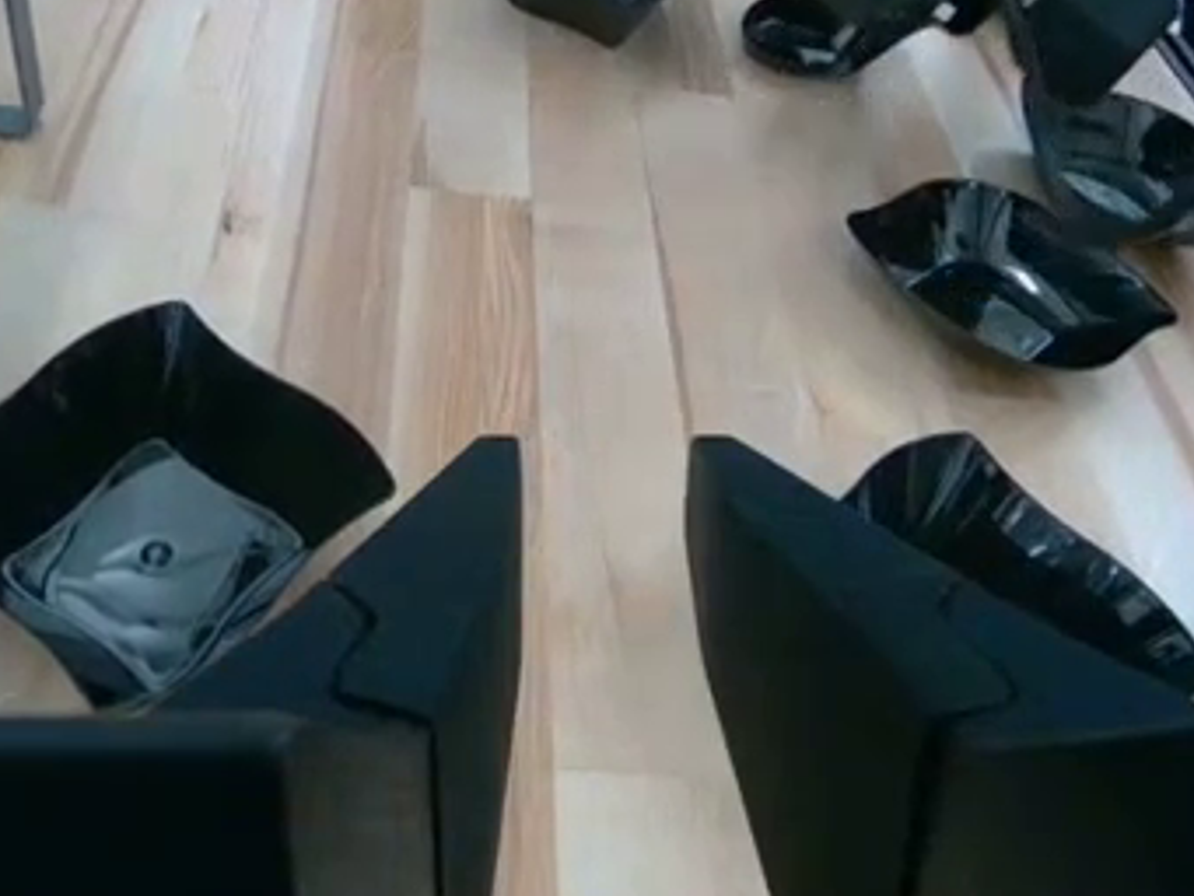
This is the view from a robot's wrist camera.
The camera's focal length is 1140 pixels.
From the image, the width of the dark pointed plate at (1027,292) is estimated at 86 millimeters.
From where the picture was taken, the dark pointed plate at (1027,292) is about 371 millimeters away.
